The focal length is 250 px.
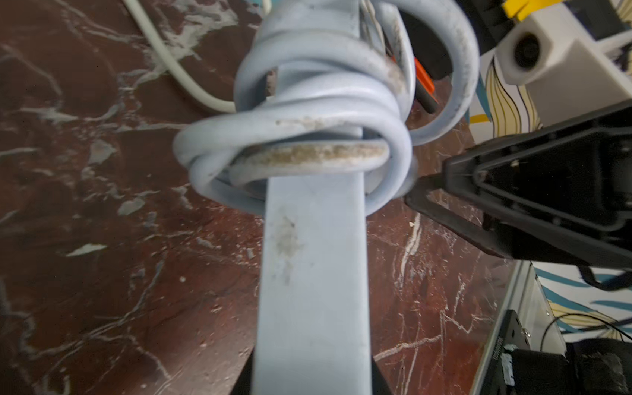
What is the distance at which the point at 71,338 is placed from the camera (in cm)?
11.1

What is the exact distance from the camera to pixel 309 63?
68 mm

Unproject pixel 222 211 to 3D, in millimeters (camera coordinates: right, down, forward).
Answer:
(-64, 9, 169)

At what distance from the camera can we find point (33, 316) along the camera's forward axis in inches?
4.14

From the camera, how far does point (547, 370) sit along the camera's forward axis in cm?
31.4

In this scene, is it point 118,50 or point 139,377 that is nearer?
point 139,377

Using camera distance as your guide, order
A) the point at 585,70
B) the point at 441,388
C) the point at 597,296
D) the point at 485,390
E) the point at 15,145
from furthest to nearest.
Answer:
the point at 597,296
the point at 485,390
the point at 441,388
the point at 585,70
the point at 15,145

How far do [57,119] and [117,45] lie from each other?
2.29 inches

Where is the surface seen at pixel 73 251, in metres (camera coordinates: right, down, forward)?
(-0.118, 0.025, 0.118)

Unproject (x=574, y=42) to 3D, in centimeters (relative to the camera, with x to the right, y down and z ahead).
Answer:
(14.1, -7.9, 14.1)

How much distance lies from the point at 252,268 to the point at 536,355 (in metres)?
0.401

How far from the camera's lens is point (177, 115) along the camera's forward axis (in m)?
0.166

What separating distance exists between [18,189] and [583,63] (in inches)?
11.48

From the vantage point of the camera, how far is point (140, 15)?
0.161 metres

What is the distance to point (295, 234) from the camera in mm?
63

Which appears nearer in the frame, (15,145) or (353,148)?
(353,148)

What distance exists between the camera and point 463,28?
6.9 cm

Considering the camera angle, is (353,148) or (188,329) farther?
(188,329)

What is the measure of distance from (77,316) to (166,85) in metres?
0.134

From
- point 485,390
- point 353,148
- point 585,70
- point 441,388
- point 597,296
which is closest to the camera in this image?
point 353,148

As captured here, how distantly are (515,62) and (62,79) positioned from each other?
26.9cm

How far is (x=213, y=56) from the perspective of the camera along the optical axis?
7.63 inches

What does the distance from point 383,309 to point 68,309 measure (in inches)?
9.05
